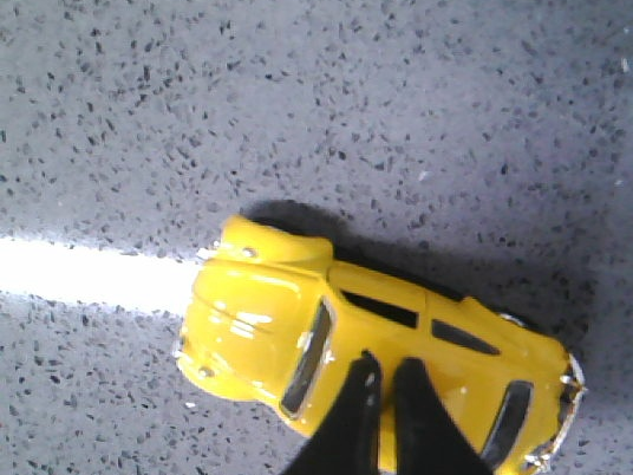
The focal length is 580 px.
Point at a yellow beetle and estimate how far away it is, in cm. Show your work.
Position in the image: (281, 314)
Edges: (192, 289), (563, 437)
Apparent size = √((563 - 192)² + (437 - 289)²) = 399 px
Actual size ≈ 10.4 cm
Distance from the camera = focal length × actual size / apparent size = 580 × 10.4 / 399 = 15.1 cm
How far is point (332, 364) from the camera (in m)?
0.13
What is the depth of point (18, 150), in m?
0.16
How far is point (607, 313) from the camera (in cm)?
16.7
